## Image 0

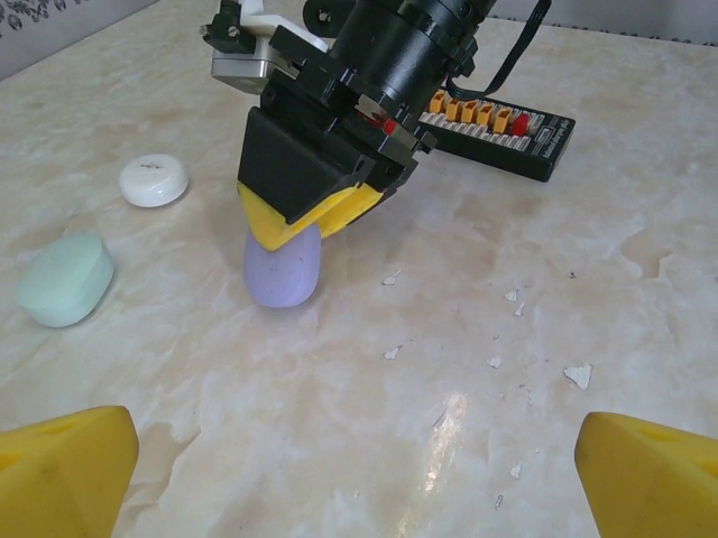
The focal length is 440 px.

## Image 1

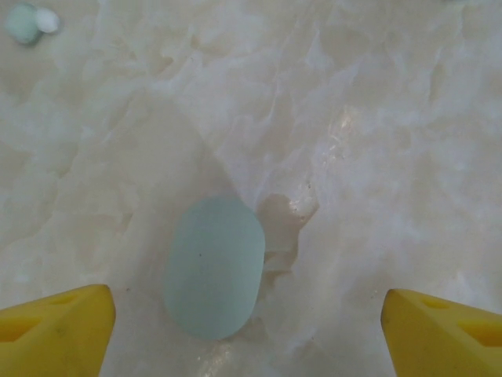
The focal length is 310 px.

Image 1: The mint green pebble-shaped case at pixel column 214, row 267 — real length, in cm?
5.9
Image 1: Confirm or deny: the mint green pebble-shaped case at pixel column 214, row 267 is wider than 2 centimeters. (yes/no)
yes
